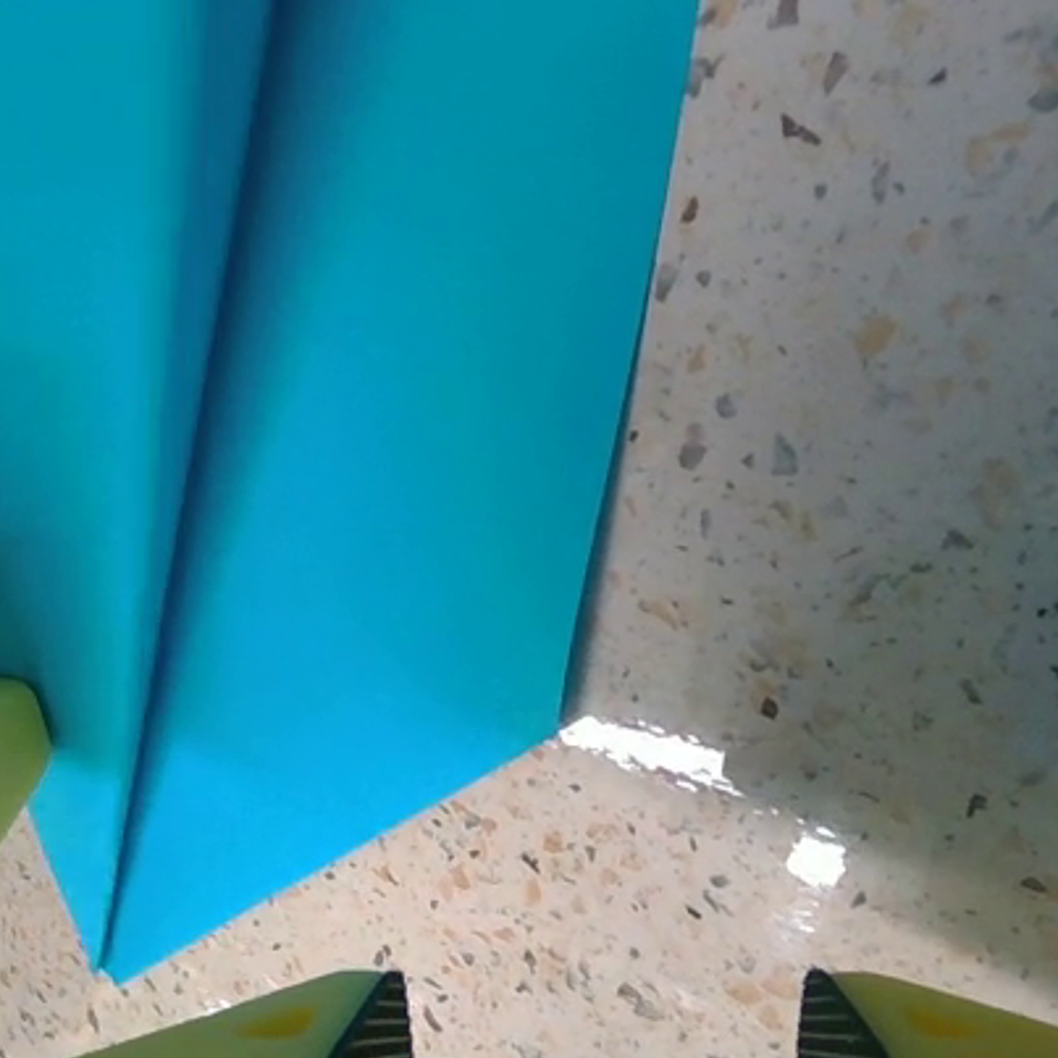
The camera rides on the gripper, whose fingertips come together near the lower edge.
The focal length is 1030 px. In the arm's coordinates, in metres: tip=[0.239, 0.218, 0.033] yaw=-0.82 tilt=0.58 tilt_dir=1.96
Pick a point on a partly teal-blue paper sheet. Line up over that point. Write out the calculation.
Partly teal-blue paper sheet: pixel (245, 300)
Going straight down, the gripper lands at: (732, 891)
Offset right in the image ≈ -0.066 m
Offset up in the image ≈ 0.066 m
Image right, in the arm's axes = (cos(yaw), sin(yaw)) = (cos(-0.82), sin(-0.82)) = (0.682, -0.731)
Image up, in the arm's axes = (-sin(yaw), cos(yaw)) = (0.731, 0.682)
Move = offset right × image right + offset up × image up = -0.066 × (0.682, -0.731) + 0.066 × (0.731, 0.682) = (0.003, 0.093) m
Goal = tip + move = (0.239, 0.218) + (0.003, 0.093) = (0.242, 0.311) m
Length of the move = √(0.003² + 0.093²) = 0.093 m
Already lined up (within 0.02 m)? 0.093 ≥ 0.02, so no
